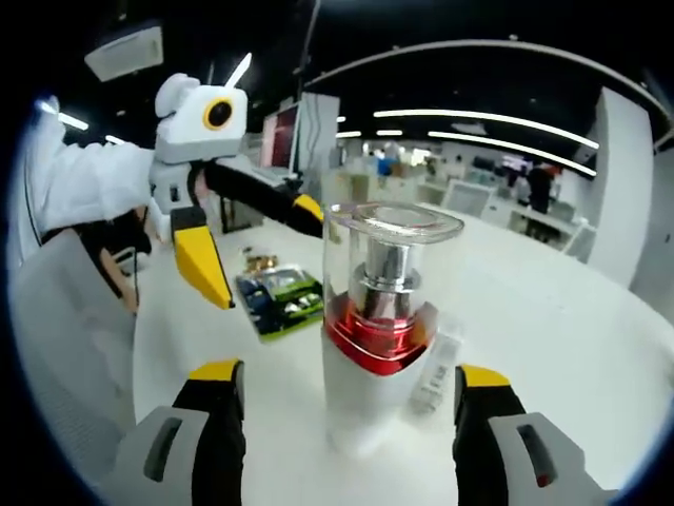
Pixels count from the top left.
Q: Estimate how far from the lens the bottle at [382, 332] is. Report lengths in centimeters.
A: Somewhere near 7.0 cm.
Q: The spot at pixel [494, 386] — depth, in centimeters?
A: I'd say 6.8 cm.
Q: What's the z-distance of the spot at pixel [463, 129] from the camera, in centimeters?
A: Maybe 309.4 cm.
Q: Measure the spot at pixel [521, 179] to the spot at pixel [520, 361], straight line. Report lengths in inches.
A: That's roughly 165.0 in.
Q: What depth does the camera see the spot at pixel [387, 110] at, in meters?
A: About 3.583 m from the camera.
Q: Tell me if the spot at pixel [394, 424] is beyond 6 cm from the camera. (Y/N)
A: Y
